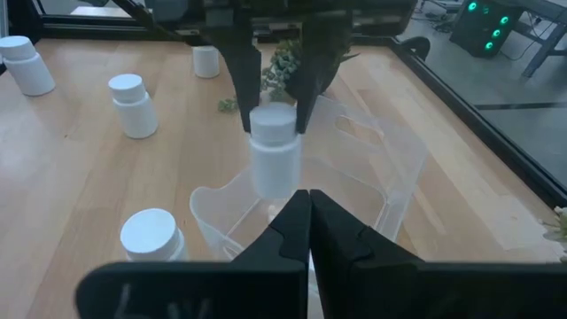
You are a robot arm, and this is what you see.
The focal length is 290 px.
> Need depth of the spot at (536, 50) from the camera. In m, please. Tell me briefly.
The spot at (536, 50) sits 2.865 m from the camera.
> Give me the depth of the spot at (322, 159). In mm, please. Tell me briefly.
Looking through the camera, the spot at (322, 159) is about 366 mm away.
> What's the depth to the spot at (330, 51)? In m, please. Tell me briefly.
From where the picture was taken, the spot at (330, 51) is about 0.200 m away.
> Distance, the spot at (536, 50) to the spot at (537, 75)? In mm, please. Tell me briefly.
Going straight from the spot at (536, 50) to the spot at (537, 75) covers 263 mm.
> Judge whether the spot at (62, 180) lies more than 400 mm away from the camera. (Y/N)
N.
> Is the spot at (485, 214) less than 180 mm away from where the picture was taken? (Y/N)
N.
